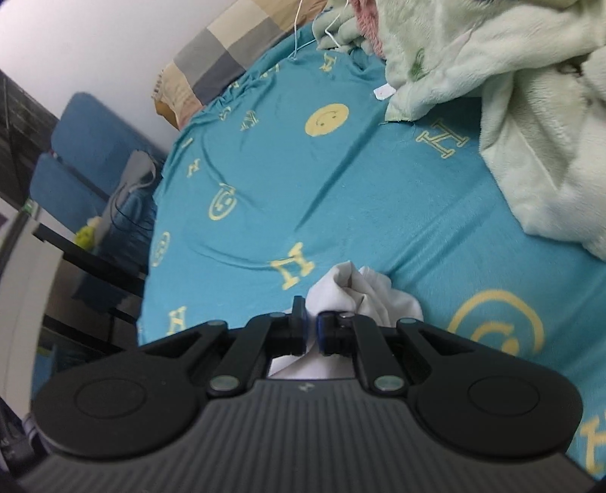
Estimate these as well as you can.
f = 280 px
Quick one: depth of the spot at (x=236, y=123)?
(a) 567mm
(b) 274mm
(a)
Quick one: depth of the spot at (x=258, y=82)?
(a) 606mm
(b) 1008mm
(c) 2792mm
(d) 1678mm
(a)
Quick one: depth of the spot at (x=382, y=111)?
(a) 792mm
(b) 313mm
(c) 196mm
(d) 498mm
(b)
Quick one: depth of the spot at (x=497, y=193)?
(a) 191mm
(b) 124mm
(a)
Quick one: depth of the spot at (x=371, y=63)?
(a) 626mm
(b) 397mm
(b)
